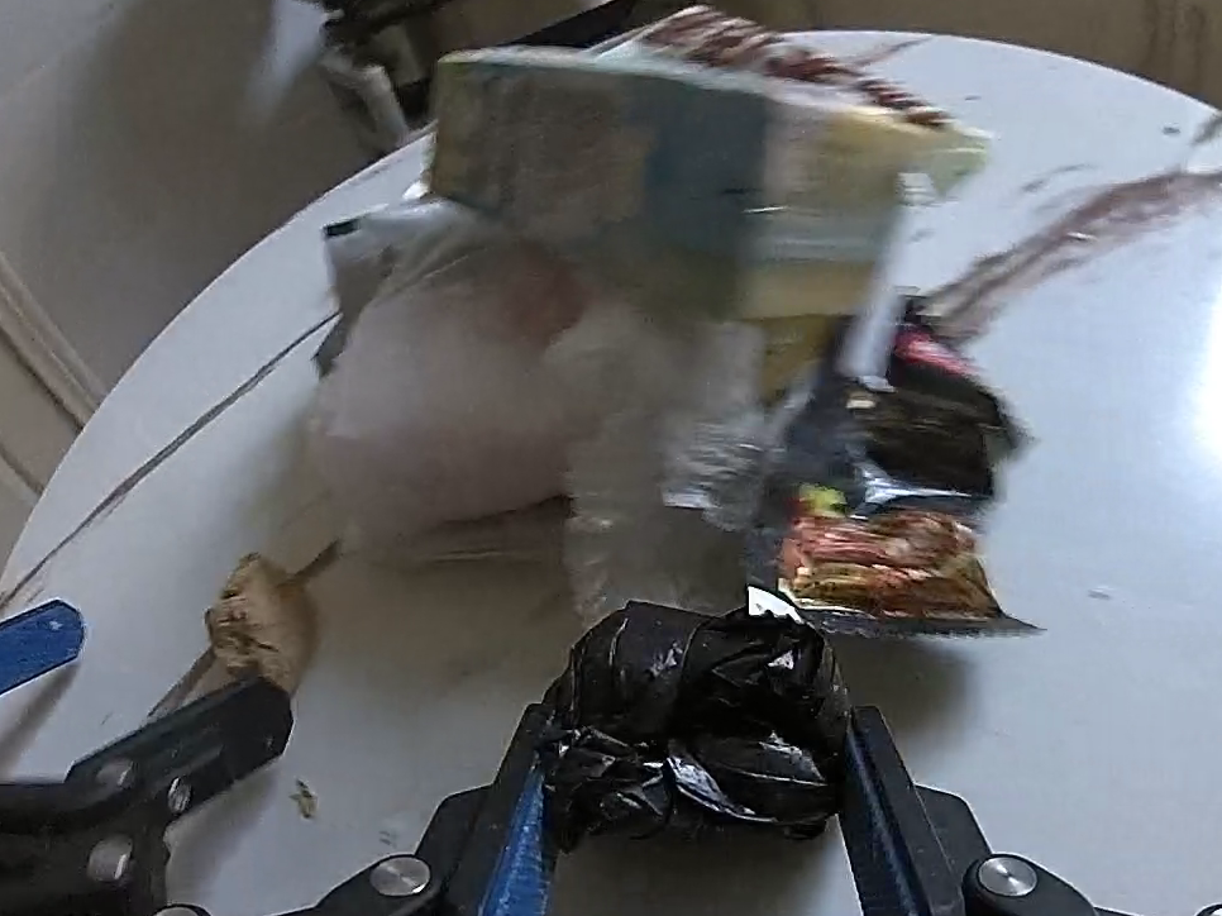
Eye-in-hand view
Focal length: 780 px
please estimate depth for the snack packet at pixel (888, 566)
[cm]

11.6 centimetres

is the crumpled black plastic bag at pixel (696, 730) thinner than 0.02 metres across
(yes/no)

No

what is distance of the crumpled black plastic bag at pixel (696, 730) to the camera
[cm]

11.0 centimetres

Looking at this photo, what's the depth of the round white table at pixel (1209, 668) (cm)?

11.7 centimetres

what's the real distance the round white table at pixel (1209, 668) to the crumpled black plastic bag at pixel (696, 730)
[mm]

93 millimetres

